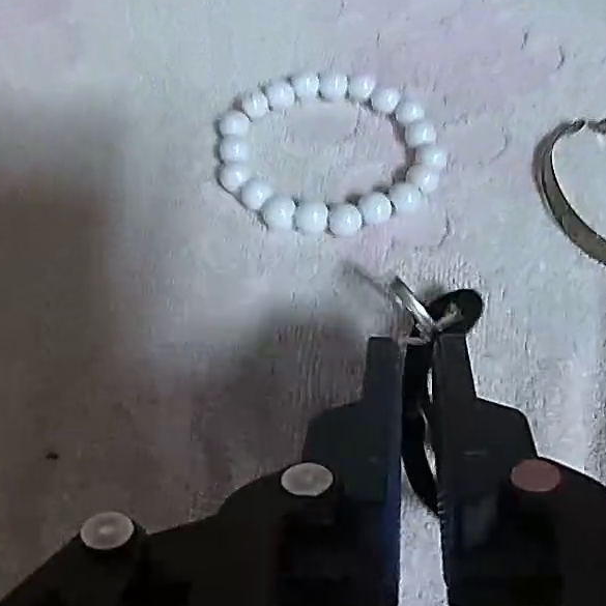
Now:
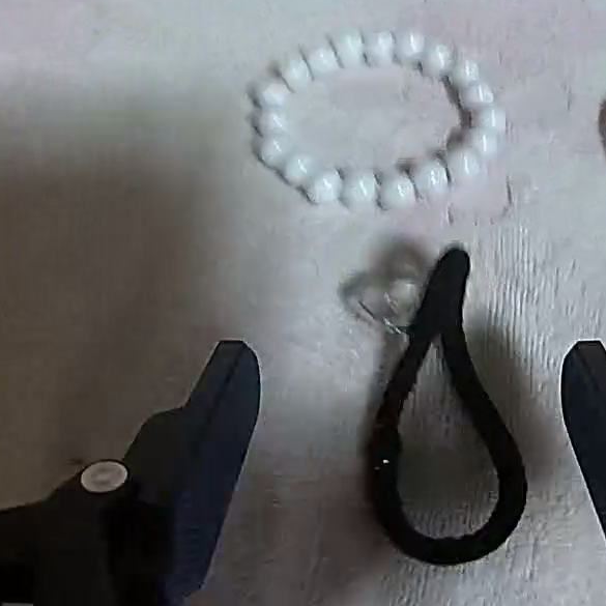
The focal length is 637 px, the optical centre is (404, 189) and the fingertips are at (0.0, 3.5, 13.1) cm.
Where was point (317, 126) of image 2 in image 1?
[274, 157]
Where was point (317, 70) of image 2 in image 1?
[276, 104]
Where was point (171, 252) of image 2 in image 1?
[135, 270]
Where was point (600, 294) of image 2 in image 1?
[527, 320]
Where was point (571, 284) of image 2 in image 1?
[501, 309]
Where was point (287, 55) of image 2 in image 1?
[248, 88]
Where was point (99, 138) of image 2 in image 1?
[71, 156]
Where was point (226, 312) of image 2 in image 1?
[185, 330]
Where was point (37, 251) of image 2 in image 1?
[13, 262]
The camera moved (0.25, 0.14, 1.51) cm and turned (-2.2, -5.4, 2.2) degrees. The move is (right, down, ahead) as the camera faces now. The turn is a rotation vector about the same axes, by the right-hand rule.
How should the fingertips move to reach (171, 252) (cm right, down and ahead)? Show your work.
Same point in image 1: (135, 270)
Lens distortion: too large to triangulate
Depth ≈ 14.3 cm
Right of the camera ≈ -5.5 cm
Down from the camera ≈ 1.5 cm
Offset = (right, down, depth) - fingertips = (-5.5, 1.5, 14.3) - (0.0, 3.5, 13.1) = (-5.5, -2.0, 1.2) cm
Between the fingers? no
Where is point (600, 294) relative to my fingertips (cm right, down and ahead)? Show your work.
Same point in image 1: (527, 320)
Lens distortion: small
Without the rotation = (527, 320) rotated by (2.2, 5.4, -2.2) degrees = (594, 291)
Shift in x = 594 - 600 = -6 px, too small to triangulate
Depth ≈ 15.3 cm
Right of the camera ≈ 4.9 cm
Down from the camera ≈ 2.6 cm
Offset = (right, down, depth) - fingertips = (4.9, 2.6, 15.3) - (0.0, 3.5, 13.1) = (4.9, -0.9, 2.2) cm
Between the fingers? no
